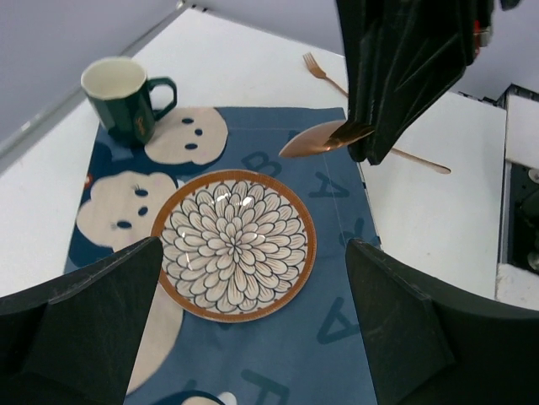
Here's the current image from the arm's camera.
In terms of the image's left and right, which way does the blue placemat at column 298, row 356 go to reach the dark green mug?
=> Left
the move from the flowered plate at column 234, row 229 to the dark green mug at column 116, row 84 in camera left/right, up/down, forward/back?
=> Left: 0.160 metres, up: 0.196 metres, forward: 0.001 metres
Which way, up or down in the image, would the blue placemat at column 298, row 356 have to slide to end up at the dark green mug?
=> Up
